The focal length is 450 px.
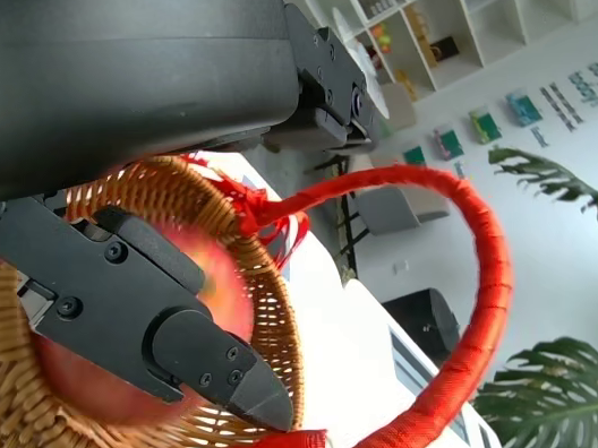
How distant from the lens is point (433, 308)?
215.8cm

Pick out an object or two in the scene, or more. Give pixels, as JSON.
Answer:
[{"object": "handle", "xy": [481, 302]}, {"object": "apple", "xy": [223, 291]}]

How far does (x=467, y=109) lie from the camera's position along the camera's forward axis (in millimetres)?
3532

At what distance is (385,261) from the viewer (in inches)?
125.10

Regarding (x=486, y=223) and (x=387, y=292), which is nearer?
(x=486, y=223)

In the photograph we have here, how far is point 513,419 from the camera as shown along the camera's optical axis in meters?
1.210

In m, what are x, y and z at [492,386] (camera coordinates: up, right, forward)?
(-0.488, 0.578, 1.331)

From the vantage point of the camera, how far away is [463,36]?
3.753 meters

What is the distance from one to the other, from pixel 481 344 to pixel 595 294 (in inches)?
103.91

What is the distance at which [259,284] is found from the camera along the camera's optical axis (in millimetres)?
287

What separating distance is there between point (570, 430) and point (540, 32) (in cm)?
332.2

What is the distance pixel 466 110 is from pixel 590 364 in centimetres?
262.3

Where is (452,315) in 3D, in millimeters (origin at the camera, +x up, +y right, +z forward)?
(-493, 827, 2412)

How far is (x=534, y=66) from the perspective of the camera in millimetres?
3383

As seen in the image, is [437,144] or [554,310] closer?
[554,310]

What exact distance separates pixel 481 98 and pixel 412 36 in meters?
0.724

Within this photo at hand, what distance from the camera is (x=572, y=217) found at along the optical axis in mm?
2587

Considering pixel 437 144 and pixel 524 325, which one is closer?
pixel 524 325
